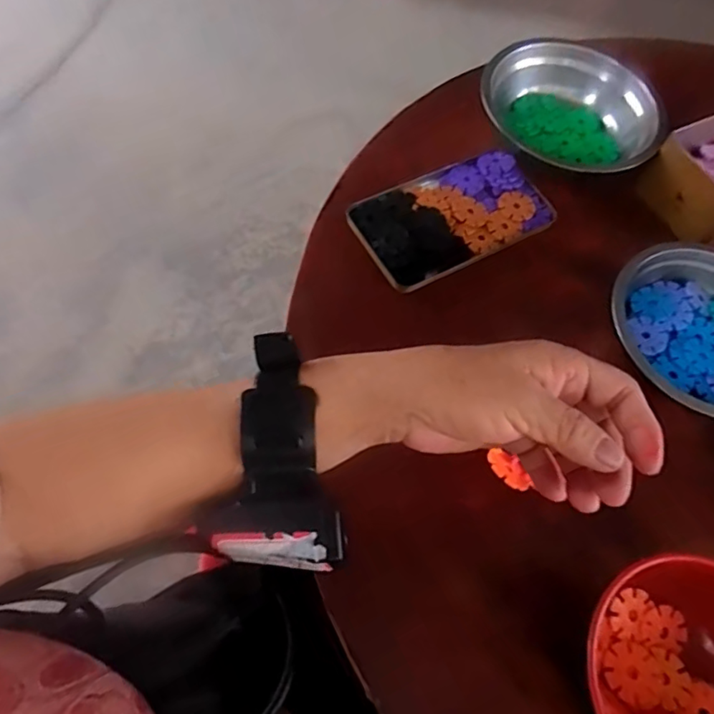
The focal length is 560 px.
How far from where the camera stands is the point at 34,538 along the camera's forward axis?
0.26 meters

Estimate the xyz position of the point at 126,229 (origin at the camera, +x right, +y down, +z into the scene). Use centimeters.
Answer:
(-45.0, -24.8, 108.6)

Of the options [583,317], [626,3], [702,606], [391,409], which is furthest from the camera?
[626,3]

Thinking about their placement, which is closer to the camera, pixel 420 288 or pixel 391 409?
pixel 391 409

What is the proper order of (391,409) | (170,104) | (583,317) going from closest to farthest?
(391,409)
(583,317)
(170,104)

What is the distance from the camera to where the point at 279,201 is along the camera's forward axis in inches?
43.91

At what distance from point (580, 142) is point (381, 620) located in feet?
1.46

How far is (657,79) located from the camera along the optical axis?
60.8 cm

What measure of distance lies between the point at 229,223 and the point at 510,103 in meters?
0.70

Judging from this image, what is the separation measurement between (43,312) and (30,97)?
507mm

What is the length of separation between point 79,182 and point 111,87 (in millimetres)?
257

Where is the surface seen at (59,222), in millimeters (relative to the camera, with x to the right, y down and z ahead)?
(-574, -259, 1074)

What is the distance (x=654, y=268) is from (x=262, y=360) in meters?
0.33

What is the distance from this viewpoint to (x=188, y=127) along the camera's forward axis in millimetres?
1186

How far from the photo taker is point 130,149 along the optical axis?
45.45 inches

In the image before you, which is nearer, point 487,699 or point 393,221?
point 487,699

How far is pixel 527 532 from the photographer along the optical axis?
0.38 meters

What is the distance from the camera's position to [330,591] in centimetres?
35.1

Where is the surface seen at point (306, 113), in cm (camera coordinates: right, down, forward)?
(-11.1, -53.6, 122.7)

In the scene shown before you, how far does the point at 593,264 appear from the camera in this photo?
1.541ft

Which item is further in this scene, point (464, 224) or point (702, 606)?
point (464, 224)

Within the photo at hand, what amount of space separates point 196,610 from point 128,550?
9.0cm

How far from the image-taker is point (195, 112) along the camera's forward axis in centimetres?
120.2
